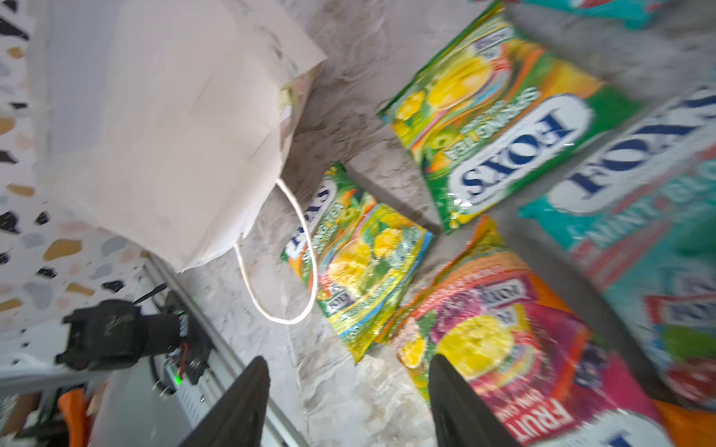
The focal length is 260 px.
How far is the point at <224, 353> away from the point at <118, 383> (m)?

Approx. 0.441m

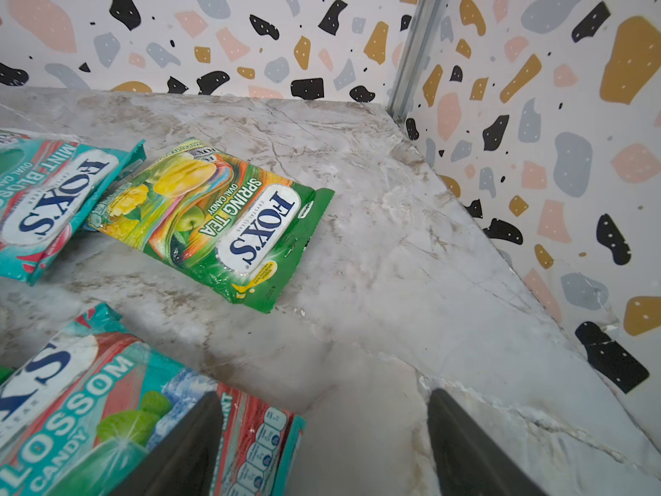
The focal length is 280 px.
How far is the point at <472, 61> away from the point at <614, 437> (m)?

Approx. 0.402m

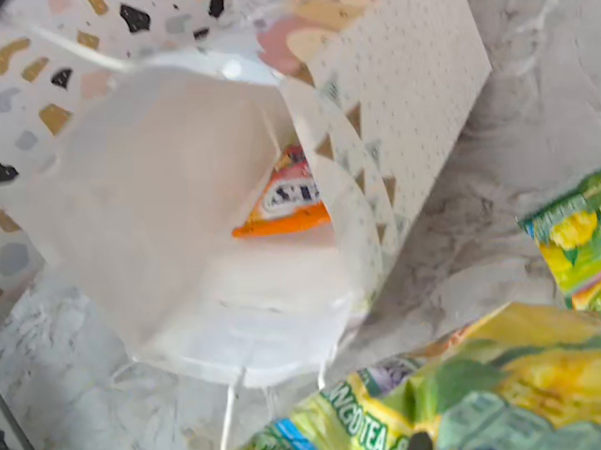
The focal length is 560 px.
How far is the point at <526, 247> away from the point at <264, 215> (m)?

Approx. 0.189m

